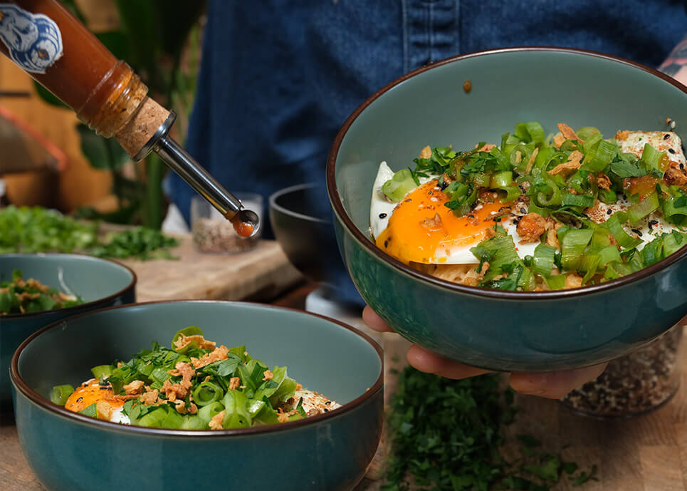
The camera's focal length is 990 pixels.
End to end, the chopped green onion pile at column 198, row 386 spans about 108 mm.
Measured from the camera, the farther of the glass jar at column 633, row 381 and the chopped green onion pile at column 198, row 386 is the glass jar.
